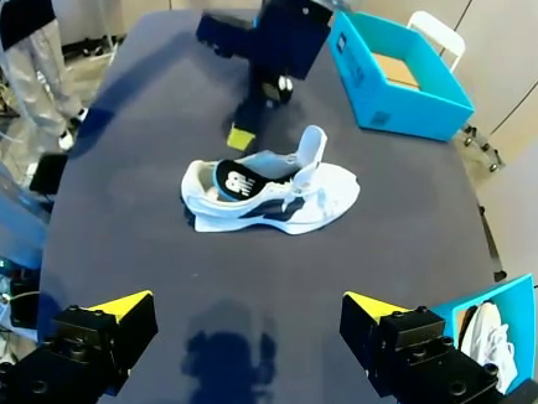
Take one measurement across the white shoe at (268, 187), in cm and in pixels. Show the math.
Real size ≈ 12.7 cm
Endpoints: (258, 152), (281, 229)
Apparent size = √((281 - 258)² + (229 - 152)²) = 80 px
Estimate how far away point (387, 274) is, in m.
0.406
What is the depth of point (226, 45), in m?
0.201
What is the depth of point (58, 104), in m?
1.203
